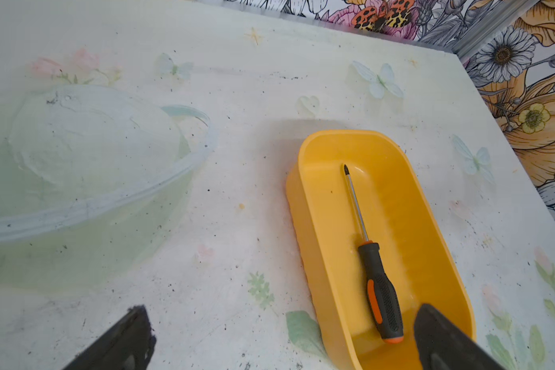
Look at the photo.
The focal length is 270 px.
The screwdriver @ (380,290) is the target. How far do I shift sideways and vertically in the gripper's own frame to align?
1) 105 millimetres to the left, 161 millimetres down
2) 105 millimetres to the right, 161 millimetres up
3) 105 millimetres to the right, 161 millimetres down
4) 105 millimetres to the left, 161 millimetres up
3)
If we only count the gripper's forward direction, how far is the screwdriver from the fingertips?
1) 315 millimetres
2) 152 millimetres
2)
